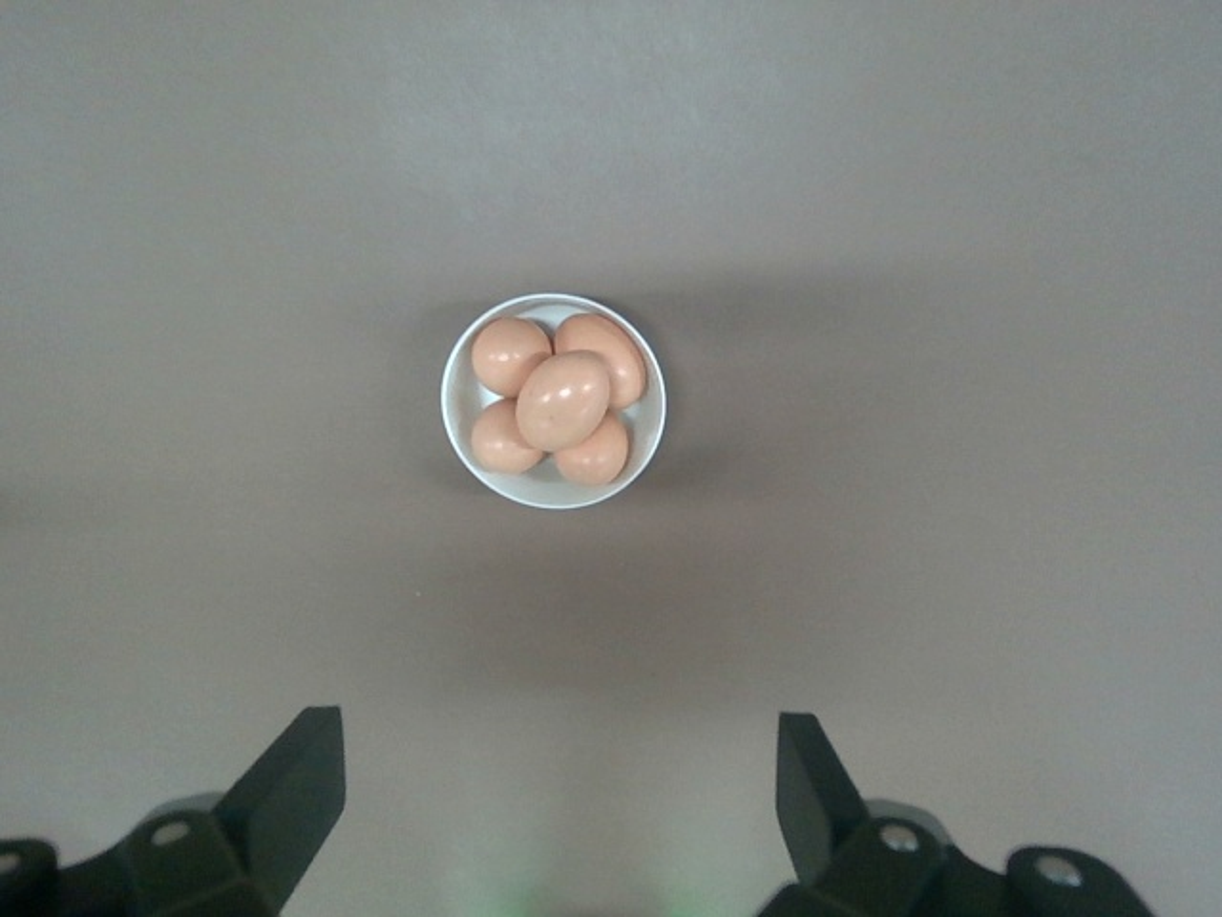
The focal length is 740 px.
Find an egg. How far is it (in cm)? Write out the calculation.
Pixel: (566, 392)
Opposite edges: (517, 410), (610, 391)
Apparent size = sqrt((610 - 517)**2 + (410 - 391)**2) = 95 px
Actual size ~ 4.8 cm
Depth = focal length * actual size / apparent size = 740 * 4.8 / 95 = 37.4 cm
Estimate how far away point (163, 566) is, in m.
0.48
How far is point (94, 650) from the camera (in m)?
0.51
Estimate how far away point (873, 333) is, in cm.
42.4
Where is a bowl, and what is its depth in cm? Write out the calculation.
Pixel: (541, 488)
Opposite edges: (442, 402), (665, 402)
Apparent size = 665 - 442 = 223 px
Actual size ~ 12.2 cm
Depth = focal length * actual size / apparent size = 740 * 12.2 / 223 = 40.5 cm
